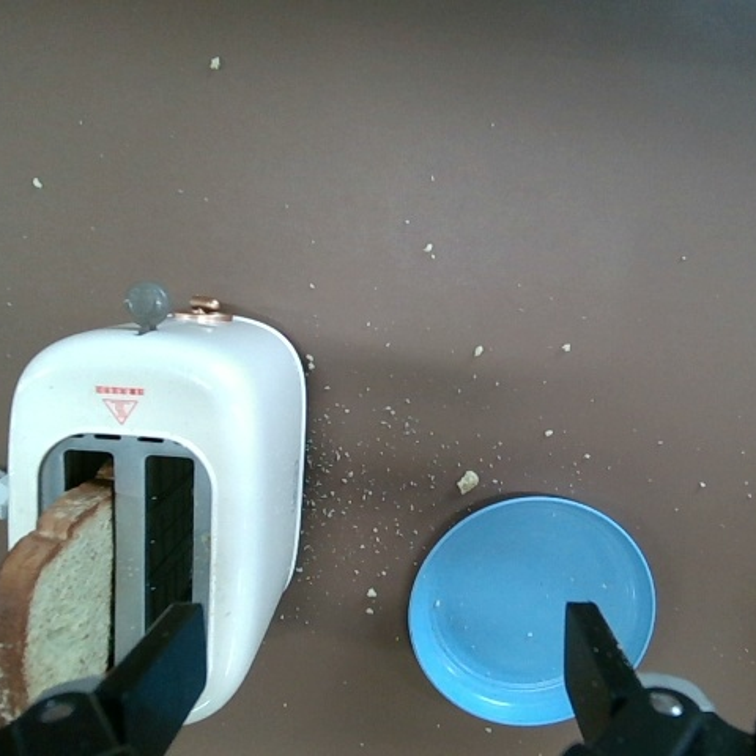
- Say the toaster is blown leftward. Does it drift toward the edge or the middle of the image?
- the edge
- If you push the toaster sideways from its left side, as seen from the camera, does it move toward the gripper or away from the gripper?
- toward the gripper
